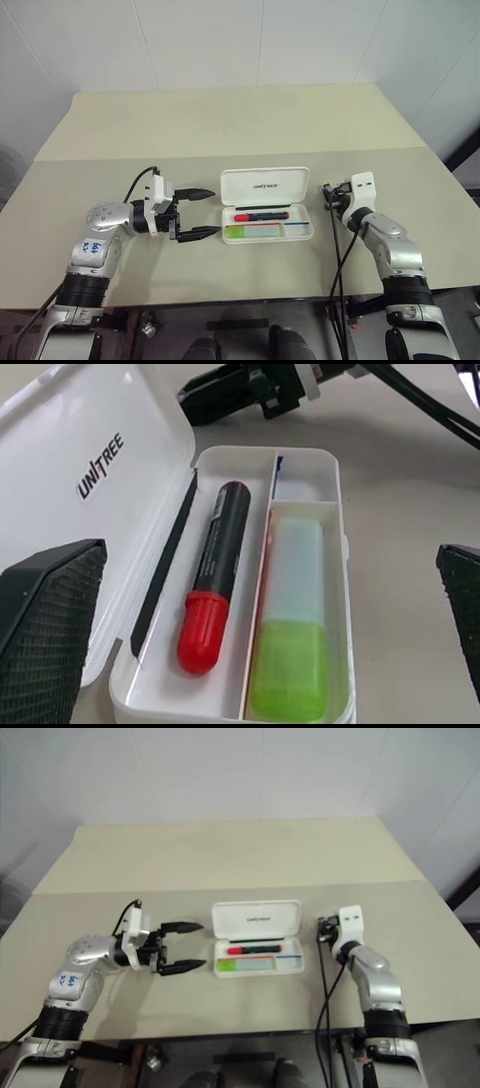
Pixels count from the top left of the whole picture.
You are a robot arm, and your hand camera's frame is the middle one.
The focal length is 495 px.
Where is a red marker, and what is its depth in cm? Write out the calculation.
Position in the image: (212, 581)
Edge pixels: (196, 574), (234, 581)
Size in pixels = √((234 - 196)² + (581 - 574)²) = 39 px
Physical size ≈ 1.7 cm
Depth = focal length · physical size / size in pixels = 495 · 1.7 / 39 = 21.6 cm
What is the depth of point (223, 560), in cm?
22.1
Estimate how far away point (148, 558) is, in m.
0.218
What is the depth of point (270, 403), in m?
0.345
